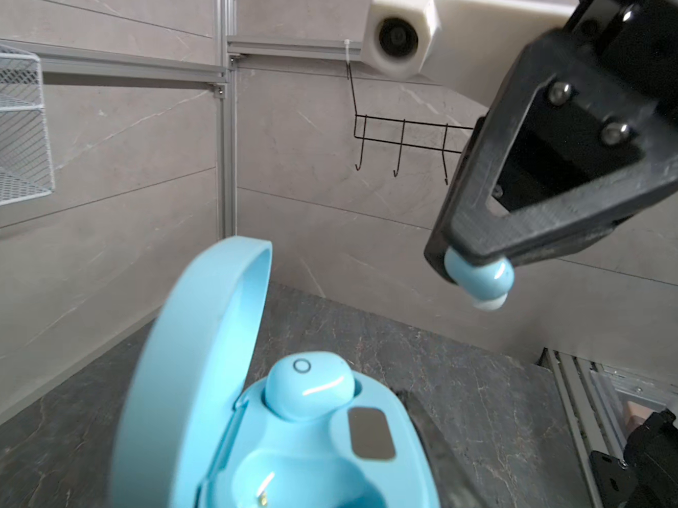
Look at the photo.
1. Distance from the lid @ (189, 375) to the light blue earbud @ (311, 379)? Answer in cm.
About 3.4 cm
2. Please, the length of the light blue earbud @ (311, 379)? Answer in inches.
About 0.8 in
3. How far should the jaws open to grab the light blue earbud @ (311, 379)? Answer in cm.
About 1.4 cm
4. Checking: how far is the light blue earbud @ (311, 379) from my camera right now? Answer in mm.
About 79 mm
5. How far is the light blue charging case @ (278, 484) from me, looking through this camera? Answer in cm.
About 6.1 cm
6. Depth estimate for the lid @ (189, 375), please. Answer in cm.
About 5.3 cm
